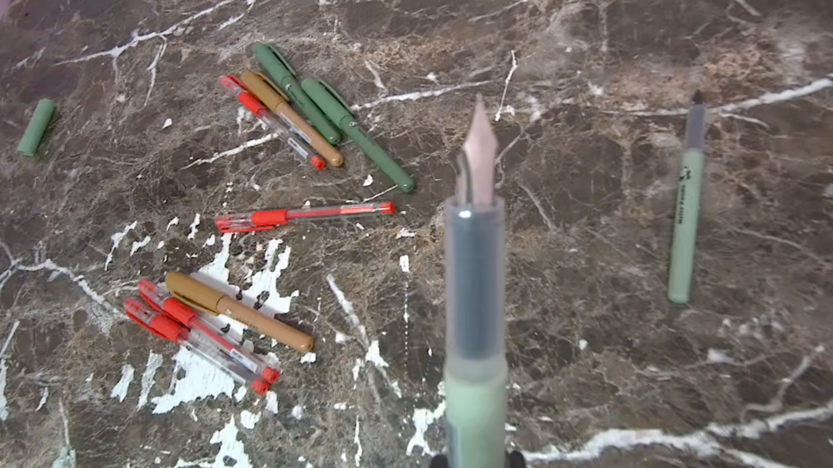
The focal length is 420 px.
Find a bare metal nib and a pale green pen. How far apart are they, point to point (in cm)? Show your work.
Bare metal nib: pixel (476, 181), depth ~ 6.2 cm
Pale green pen: pixel (691, 166), depth ~ 23.9 cm
Offset across the image ~ 12.7 cm
Depth offset = 23.9 - 6.2 = 17.7 cm
Total distance = sqrt(offset across the image**2 + depth offset**2) = sqrt(12.7**2 + 17.7**2) = 21.8 cm
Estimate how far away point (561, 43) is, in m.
0.30
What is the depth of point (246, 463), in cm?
26.7
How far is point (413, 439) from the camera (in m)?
0.24
